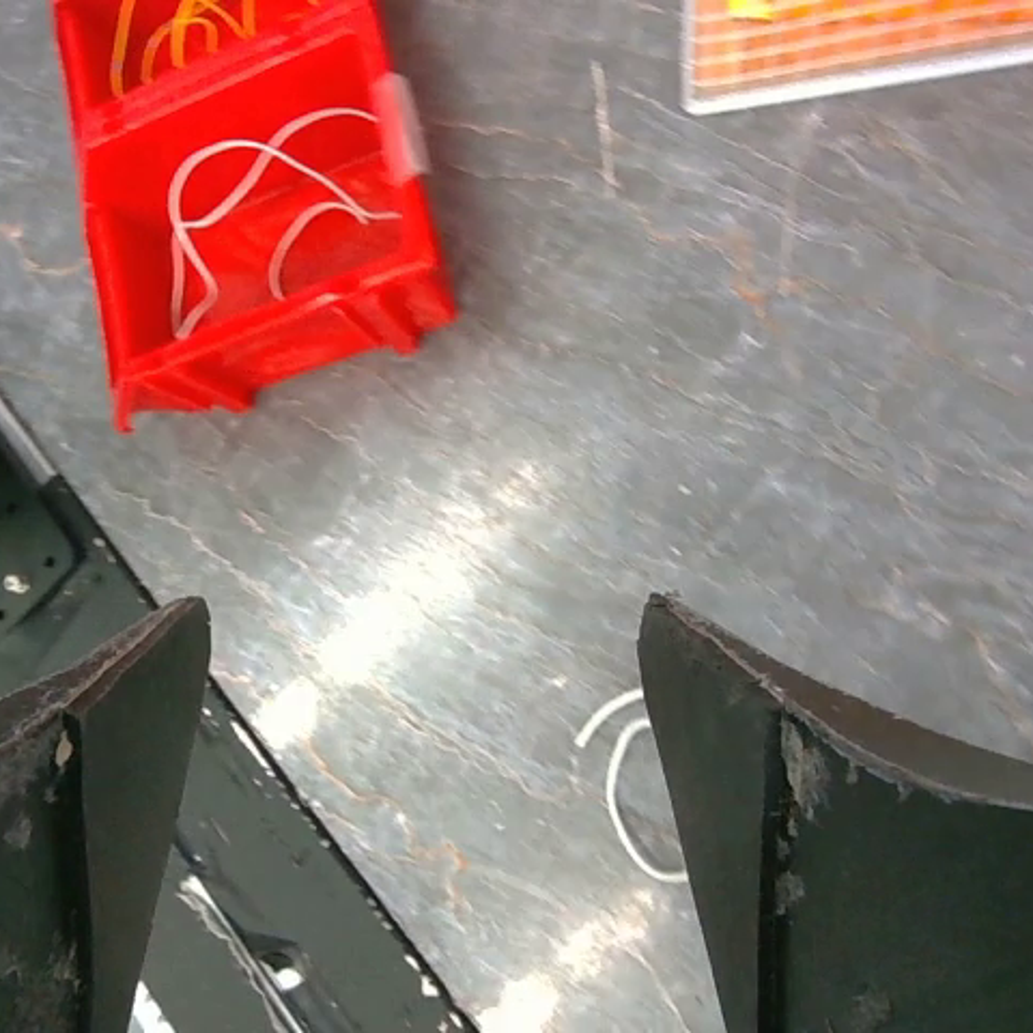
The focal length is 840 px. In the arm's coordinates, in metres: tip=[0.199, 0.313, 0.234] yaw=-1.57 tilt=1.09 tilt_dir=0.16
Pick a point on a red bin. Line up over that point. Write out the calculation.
Red bin: at (252, 160)
Going straight down, the gripper lands at: (576, 648)
Offset right in the image ≈ -0.133 m
Offset up in the image ≈ 0.225 m
Image right, in the arm's axes = (cos(yaw), sin(yaw)) = (cos(-1.57), sin(-1.57)) = (0.001, -1.000)
Image up, in the arm's axes = (-sin(yaw), cos(yaw)) = (1.000, 0.001)
Move = offset right × image right + offset up × image up = -0.133 × (0.001, -1.000) + 0.225 × (1.000, 0.001) = (0.225, 0.133) m
Target = tip + move = (0.199, 0.313) + (0.225, 0.133) = (0.424, 0.446) m
Length of the move = √(0.225² + 0.133²) = 0.261 m
Lined up before moving (within 0.02 m)? 0.261 ≥ 0.02, so no
